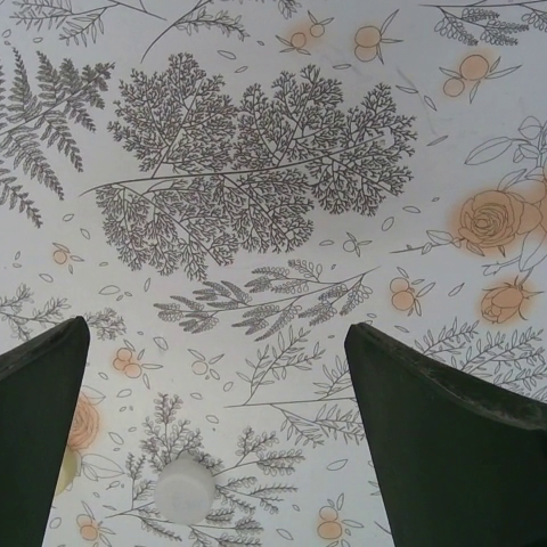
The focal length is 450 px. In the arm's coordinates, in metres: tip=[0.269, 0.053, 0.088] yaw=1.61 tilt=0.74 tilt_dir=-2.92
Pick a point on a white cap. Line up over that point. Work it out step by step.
White cap: pixel (186, 489)
Spot straight below the gripper: (244, 288)
Gap right in the image ≈ -0.029 m
Gap up in the image ≈ -0.107 m
Image right, in the arm's axes = (cos(yaw), sin(yaw)) = (cos(1.61), sin(1.61)) = (-0.039, 0.999)
Image up, in the arm's axes = (-sin(yaw), cos(yaw)) = (-0.999, -0.039)
Move = gap right × image right + gap up × image up = -0.029 × (-0.039, 0.999) + (-0.107) × (-0.999, -0.039) = (0.108, -0.025) m
New position = tip + move = (0.269, 0.053) + (0.108, -0.025) = (0.377, 0.028) m
Distance to move = √(0.108² + (-0.025)²) = 0.111 m
Lined up to begin with (within 0.02 m)? 0.111 ≥ 0.02, so no
